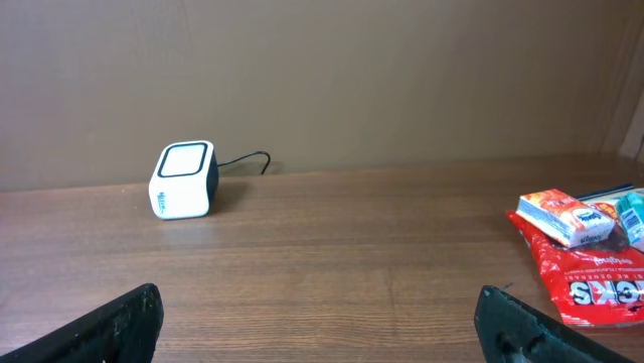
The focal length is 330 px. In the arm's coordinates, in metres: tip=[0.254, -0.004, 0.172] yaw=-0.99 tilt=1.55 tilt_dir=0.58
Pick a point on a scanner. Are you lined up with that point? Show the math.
Scanner: pixel (183, 187)
Where the gripper would land if lowered vertically: below the picture
Offset right in the picture ≈ -0.215 m
Offset up in the picture ≈ 0.363 m
Picture right, in the arm's axes = (cos(yaw), sin(yaw)) = (cos(-0.99), sin(-0.99)) = (0.549, -0.836)
Picture up, in the arm's axes = (-sin(yaw), cos(yaw)) = (0.836, 0.549)
Move = offset right × picture right + offset up × picture up = -0.215 × (0.549, -0.836) + 0.363 × (0.836, 0.549) = (0.185, 0.379) m
Goal = tip + move = (0.254, -0.004) + (0.185, 0.379) = (0.439, 0.375) m
Length of the move = √(0.185² + 0.379²) = 0.422 m
Lined up (within 0.02 m)? 0.422 ≥ 0.02, so no
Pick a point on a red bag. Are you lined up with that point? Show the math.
Red bag: pixel (589, 277)
Where the gripper would land if lowered vertically: below the picture
Offset right in the picture ≈ 0.239 m
Offset up in the picture ≈ 0.162 m
Picture right, in the arm's axes = (cos(yaw), sin(yaw)) = (cos(-0.99), sin(-0.99)) = (0.549, -0.836)
Picture up, in the arm's axes = (-sin(yaw), cos(yaw)) = (0.836, 0.549)
Move = offset right × picture right + offset up × picture up = 0.239 × (0.549, -0.836) + 0.162 × (0.836, 0.549) = (0.267, -0.111) m
Goal = tip + move = (0.254, -0.004) + (0.267, -0.111) = (0.521, -0.115) m
Length of the move = √(0.267² + (-0.111)²) = 0.289 m
Lined up (within 0.02 m)? 0.289 ≥ 0.02, so no
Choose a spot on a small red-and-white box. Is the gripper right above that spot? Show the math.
Small red-and-white box: pixel (564, 219)
Where the gripper would land if lowered vertically: below the picture
Offset right in the picture ≈ 0.249 m
Offset up in the picture ≈ 0.221 m
Picture right, in the arm's axes = (cos(yaw), sin(yaw)) = (cos(-0.99), sin(-0.99)) = (0.549, -0.836)
Picture up, in the arm's axes = (-sin(yaw), cos(yaw)) = (0.836, 0.549)
Move = offset right × picture right + offset up × picture up = 0.249 × (0.549, -0.836) + 0.221 × (0.836, 0.549) = (0.321, -0.087) m
Goal = tip + move = (0.254, -0.004) + (0.321, -0.087) = (0.575, -0.091) m
Length of the move = √(0.321² + (-0.087)²) = 0.333 m
Lined up (within 0.02 m)? 0.333 ≥ 0.02, so no
